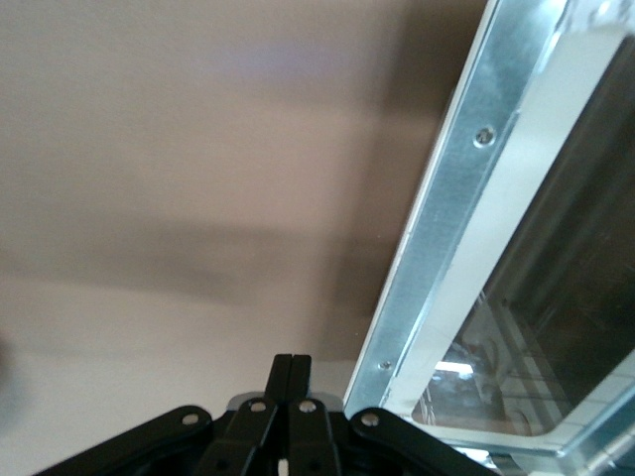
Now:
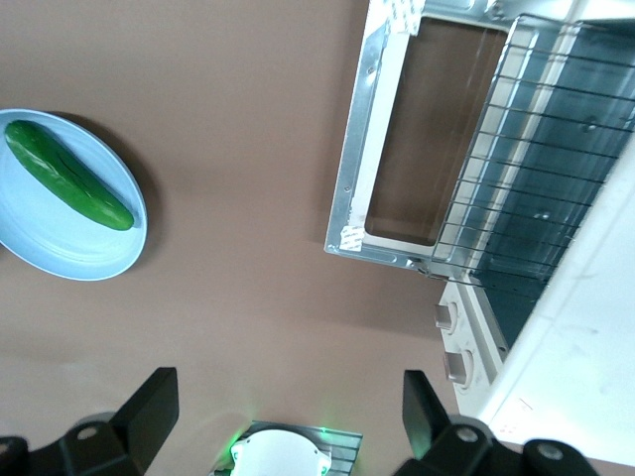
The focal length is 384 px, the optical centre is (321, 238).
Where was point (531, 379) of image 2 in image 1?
out of view
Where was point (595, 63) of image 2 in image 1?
out of view
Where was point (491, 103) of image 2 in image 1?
out of view
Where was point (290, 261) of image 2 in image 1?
hidden
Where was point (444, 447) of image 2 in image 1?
on the gripper
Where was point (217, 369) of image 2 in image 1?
out of view
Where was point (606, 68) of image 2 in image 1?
out of view
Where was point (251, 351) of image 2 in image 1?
out of view
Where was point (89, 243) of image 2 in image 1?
out of view
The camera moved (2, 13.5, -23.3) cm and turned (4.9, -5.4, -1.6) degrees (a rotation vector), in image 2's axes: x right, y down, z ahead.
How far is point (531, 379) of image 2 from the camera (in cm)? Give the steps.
Same point in image 1: out of view, so can't triangulate
Estimated depth ≈ 29.6 cm
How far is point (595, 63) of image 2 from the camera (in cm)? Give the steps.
Same point in image 1: out of view, so can't triangulate
Estimated depth ≈ 32.9 cm
